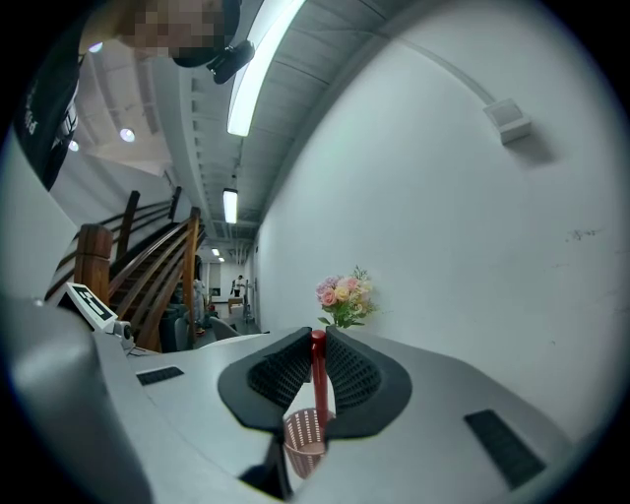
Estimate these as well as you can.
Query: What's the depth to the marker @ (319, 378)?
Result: 102 mm
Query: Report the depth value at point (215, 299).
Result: 3666 mm
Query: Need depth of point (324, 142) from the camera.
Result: 846 mm
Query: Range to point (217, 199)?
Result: 2575 mm
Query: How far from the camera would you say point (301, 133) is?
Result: 1277 mm
